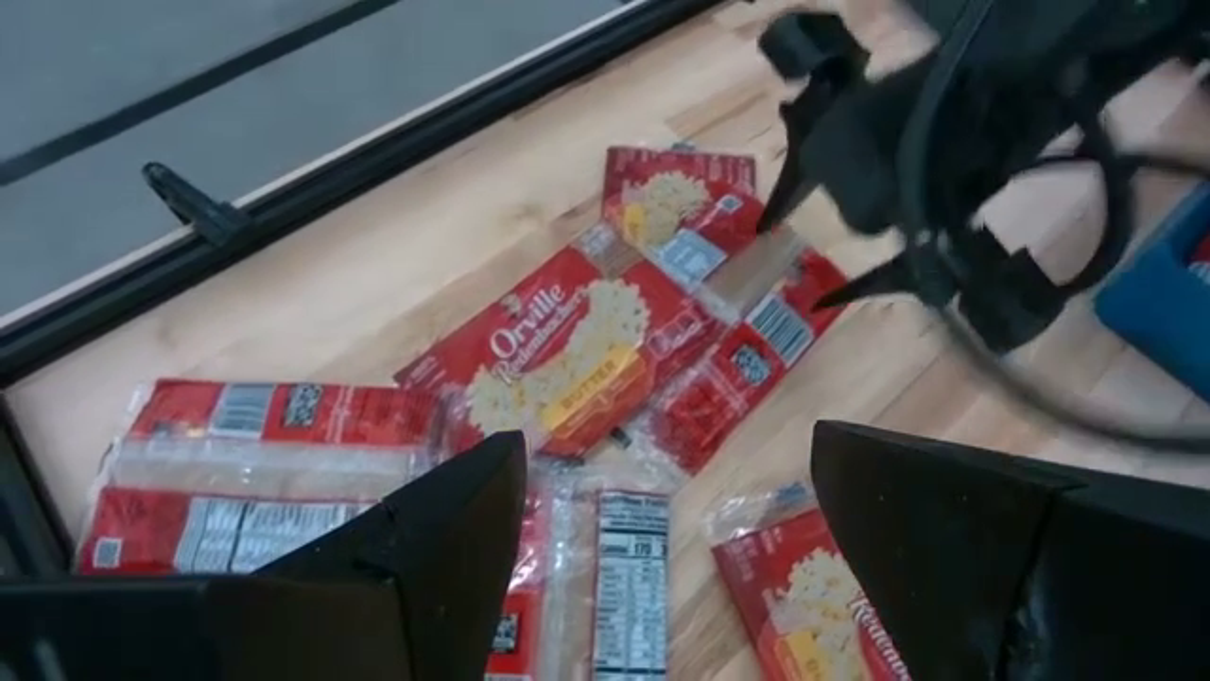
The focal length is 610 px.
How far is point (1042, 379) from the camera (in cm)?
37.1
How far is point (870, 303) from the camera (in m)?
0.39
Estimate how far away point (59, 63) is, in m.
1.47
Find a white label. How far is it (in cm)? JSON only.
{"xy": [632, 540], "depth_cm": 30.0}
